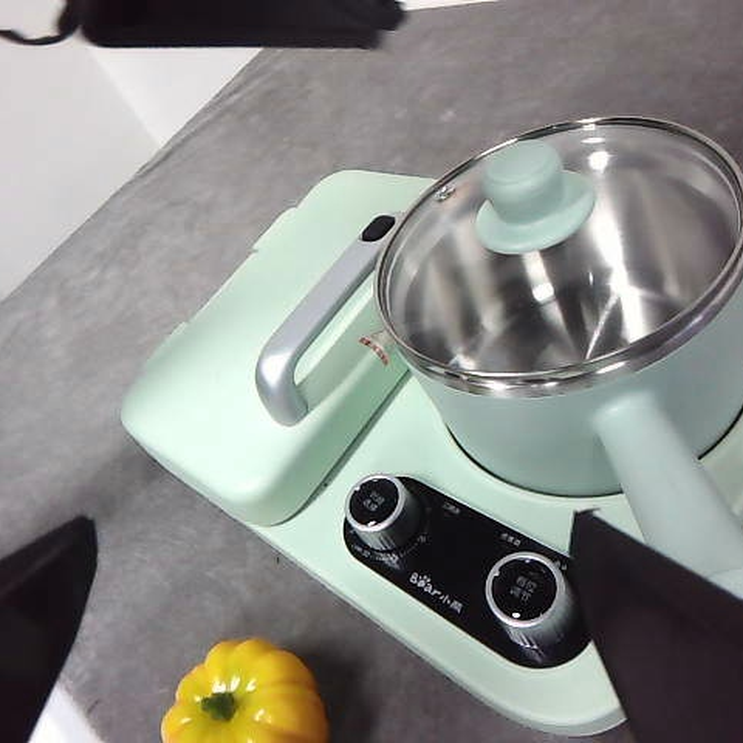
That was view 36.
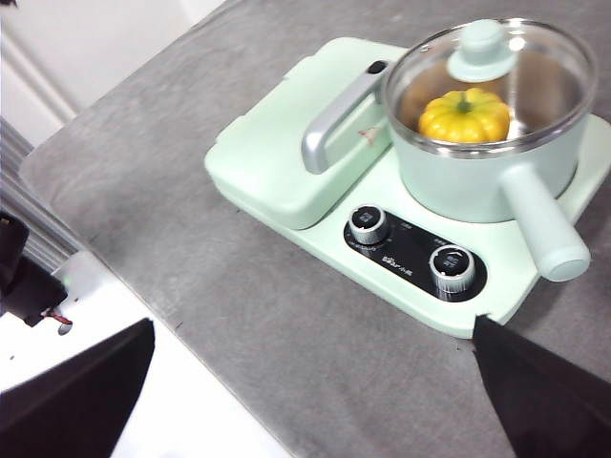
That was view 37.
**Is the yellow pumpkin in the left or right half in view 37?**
Right

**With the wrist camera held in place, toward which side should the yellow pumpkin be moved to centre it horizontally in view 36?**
Right

